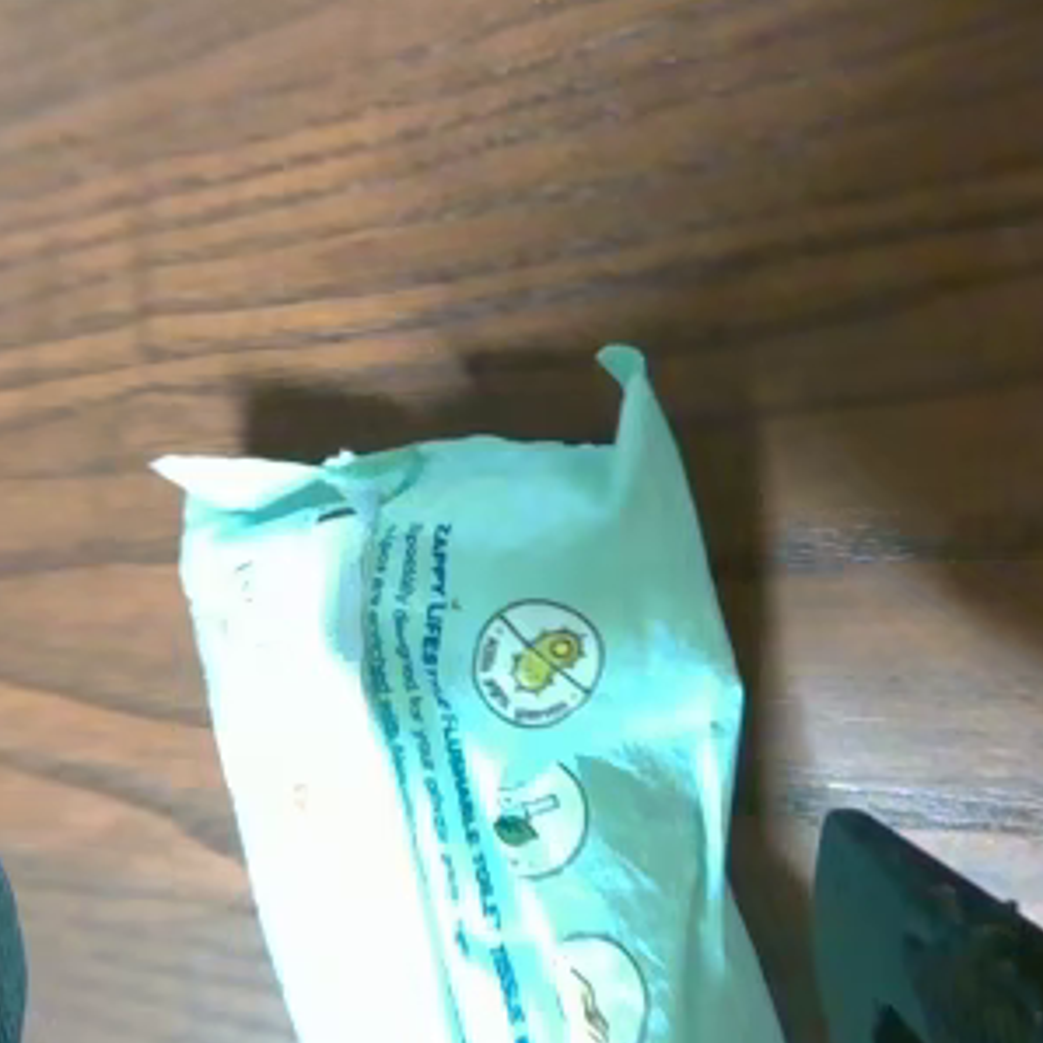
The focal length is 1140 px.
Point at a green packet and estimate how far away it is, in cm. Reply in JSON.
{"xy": [477, 698], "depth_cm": 12.0}
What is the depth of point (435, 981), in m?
0.123
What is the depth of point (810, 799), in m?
0.133
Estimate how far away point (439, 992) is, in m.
0.123
